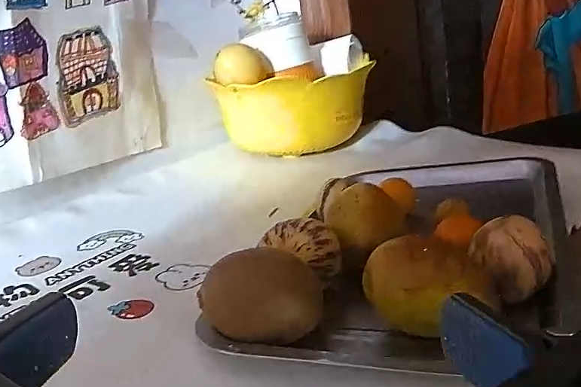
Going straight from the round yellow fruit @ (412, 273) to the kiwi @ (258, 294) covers 3.1 inches.
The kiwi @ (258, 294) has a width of 2.6 inches.
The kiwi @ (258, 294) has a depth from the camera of 11.1 inches.
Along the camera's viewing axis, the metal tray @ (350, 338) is 10.9 inches out.
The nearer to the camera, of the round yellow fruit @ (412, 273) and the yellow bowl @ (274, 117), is the round yellow fruit.
